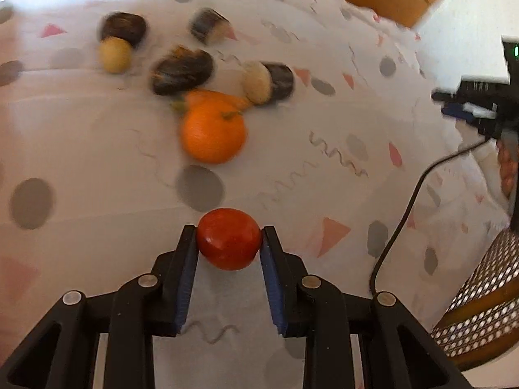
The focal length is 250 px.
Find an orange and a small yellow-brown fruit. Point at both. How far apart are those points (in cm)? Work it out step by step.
Orange: at (212, 134), depth ≈ 14.1 cm
Small yellow-brown fruit: at (114, 50), depth ≈ 16.0 cm
Gap in the image plane ≈ 10.2 cm
Depth gap = 16.0 - 14.1 = 1.9 cm
Straight-line distance = sqrt(gap in the image plane^2 + depth gap^2) = sqrt(10.2^2 + 1.9^2) = 10.4 cm
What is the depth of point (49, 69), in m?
0.154
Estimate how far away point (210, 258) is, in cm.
10.5
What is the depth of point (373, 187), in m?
0.205
